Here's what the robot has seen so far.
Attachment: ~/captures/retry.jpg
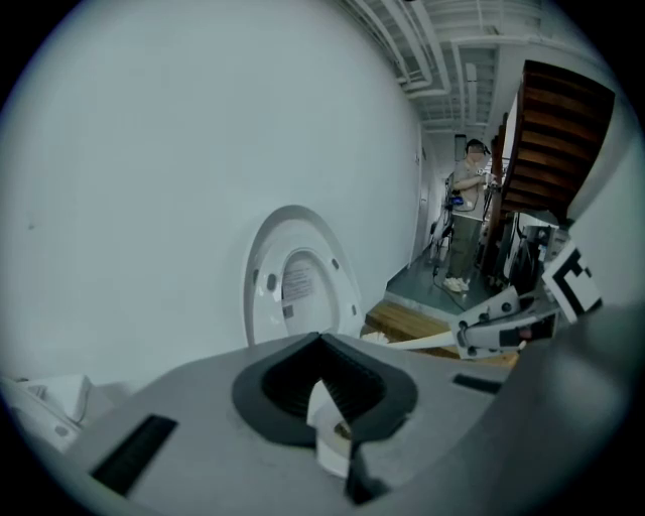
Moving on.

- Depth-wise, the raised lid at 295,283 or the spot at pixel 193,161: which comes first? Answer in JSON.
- {"value": "spot at pixel 193,161"}
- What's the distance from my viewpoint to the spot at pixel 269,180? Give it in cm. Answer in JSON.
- {"value_cm": 41.2}
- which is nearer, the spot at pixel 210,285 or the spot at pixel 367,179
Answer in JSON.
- {"value": "spot at pixel 210,285"}
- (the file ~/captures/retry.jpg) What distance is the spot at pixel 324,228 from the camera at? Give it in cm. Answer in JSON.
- {"value_cm": 50.4}
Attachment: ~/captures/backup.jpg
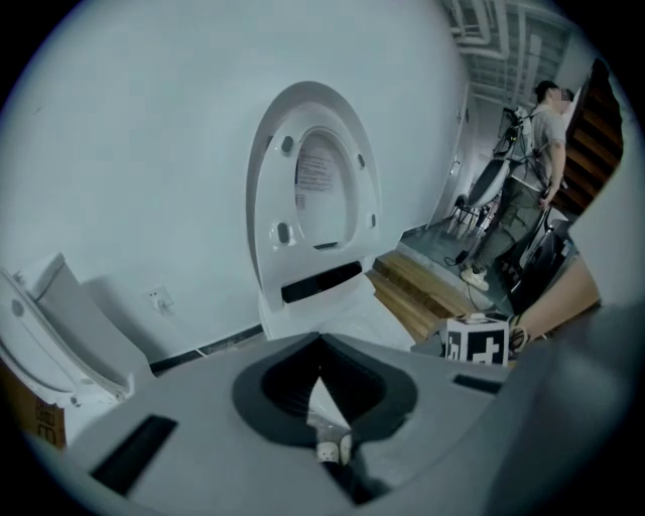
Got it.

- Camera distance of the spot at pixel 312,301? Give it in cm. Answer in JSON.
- {"value_cm": 40.3}
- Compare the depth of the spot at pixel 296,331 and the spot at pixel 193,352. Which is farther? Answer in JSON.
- {"value": "spot at pixel 193,352"}
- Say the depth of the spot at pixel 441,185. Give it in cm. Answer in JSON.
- {"value_cm": 150.3}
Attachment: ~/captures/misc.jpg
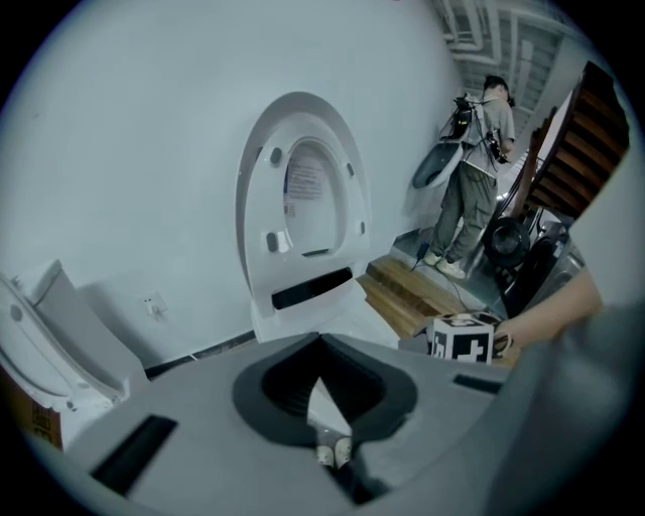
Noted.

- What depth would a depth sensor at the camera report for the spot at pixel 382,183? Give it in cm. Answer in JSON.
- {"value_cm": 78.3}
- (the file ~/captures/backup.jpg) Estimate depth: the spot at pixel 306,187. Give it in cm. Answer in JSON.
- {"value_cm": 37.2}
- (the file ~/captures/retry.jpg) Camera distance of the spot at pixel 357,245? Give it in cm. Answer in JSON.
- {"value_cm": 85.0}
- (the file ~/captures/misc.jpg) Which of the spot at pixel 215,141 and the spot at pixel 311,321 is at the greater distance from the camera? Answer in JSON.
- {"value": "spot at pixel 311,321"}
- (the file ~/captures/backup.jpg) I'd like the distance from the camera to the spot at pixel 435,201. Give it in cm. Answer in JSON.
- {"value_cm": 157.8}
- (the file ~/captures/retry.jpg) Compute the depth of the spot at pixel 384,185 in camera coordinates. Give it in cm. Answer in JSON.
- {"value_cm": 97.0}
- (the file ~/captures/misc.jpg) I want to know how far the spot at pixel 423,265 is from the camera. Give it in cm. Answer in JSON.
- {"value_cm": 120.7}
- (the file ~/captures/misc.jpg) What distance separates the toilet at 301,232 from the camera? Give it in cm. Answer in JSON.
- {"value_cm": 42.8}
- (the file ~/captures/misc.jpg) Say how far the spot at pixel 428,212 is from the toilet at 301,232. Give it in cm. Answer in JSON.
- {"value_cm": 213.5}
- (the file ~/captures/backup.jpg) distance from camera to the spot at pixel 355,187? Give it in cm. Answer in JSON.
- {"value_cm": 40.9}
